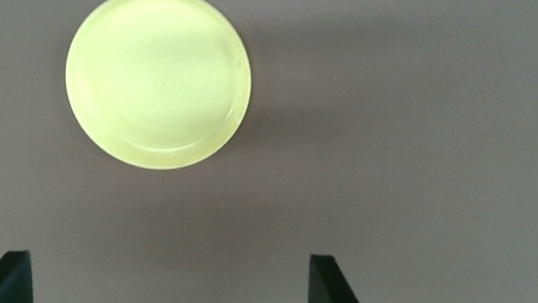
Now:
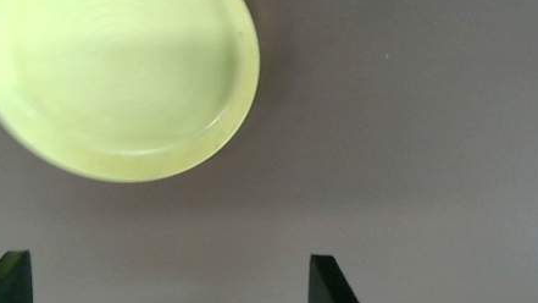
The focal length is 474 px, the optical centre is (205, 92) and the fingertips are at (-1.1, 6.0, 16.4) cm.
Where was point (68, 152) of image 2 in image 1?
[118, 148]
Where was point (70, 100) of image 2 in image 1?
[123, 112]
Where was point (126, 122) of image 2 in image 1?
[159, 129]
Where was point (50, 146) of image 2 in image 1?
[106, 142]
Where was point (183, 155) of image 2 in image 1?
[197, 151]
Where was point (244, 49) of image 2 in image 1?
[241, 73]
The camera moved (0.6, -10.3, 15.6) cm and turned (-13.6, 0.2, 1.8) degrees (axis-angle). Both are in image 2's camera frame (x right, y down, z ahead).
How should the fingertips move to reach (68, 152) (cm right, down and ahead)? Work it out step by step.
Same point in image 1: (118, 148)
Lens distortion: small
Without the rotation = (118, 148) rotated by (13.6, -0.2, -1.8) degrees = (116, 38)
Disparity in y = 38 - 152 = -114 px
Pixels from centre = 38 - 92 = -54 px
Depth = (focal length · move down - pixels from centre · move ahead) / disparity = (474 · (-10.3) - (-54) · 15.6) / (-114) = (-4882.2 - (-842.4)) / (-114) = -4039.8 / (-114) = 35.4 cm
Right of the camera = (x - centre x) · depth / focal length = (68 - 205) · 35.4 / 474 = -10.2 cm
Down from the camera = (y - centre y) · depth / focal length = (152 - 92) · 35.4 / 474 = 4.5 cm
Offset = (right, down, depth) - fingertips = (-10.2, 4.5, 35.4) - (-1.1, 6.0, 16.4) = (-9.1, -1.5, 19.0) cm
If I closed now, would that point be between the fingertips? no
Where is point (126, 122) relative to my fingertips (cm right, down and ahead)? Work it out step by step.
Same point in image 1: (159, 129)
Lens distortion: small
Without the rotation = (159, 129) rotated by (13.6, -0.2, -1.8) degrees = (156, 17)
Disparity in y = 17 - 122 = -105 px
Pixels from centre = 17 - 92 = -75 px
Depth = (focal length · move down - pixels from centre · move ahead) / disparity = (474 · (-10.3) - (-75) · 15.6) / (-105) = (-4882.2 - (-1170)) / (-105) = -3712.2 / (-105) = 35.4 cm
Right of the camera = (x - centre x) · depth / focal length = (126 - 205) · 35.4 / 474 = -5.9 cm
Down from the camera = (y - centre y) · depth / focal length = (122 - 92) · 35.4 / 474 = 2.2 cm
Offset = (right, down, depth) - fingertips = (-5.9, 2.2, 35.4) - (-1.1, 6.0, 16.4) = (-4.8, -3.8, 19.0) cm
If I closed now, would that point be between the fingertips? no
